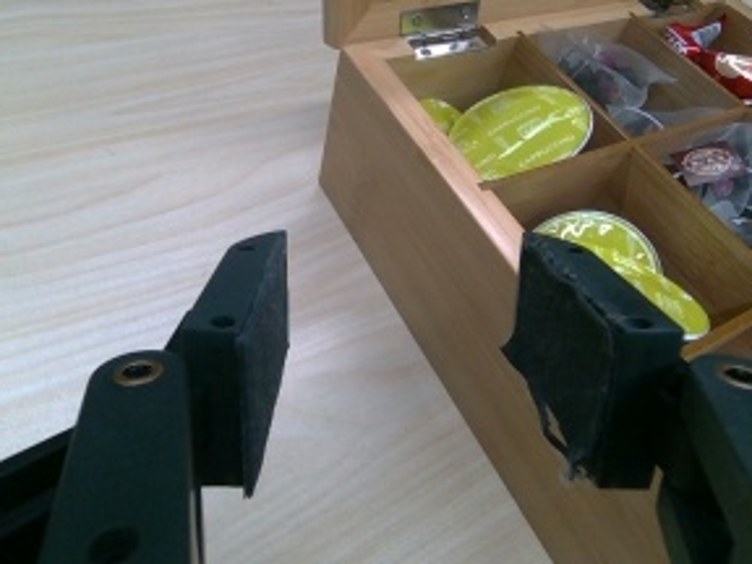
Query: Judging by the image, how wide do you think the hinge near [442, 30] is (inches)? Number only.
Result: 0.8
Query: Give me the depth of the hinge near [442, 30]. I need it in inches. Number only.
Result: 9.0
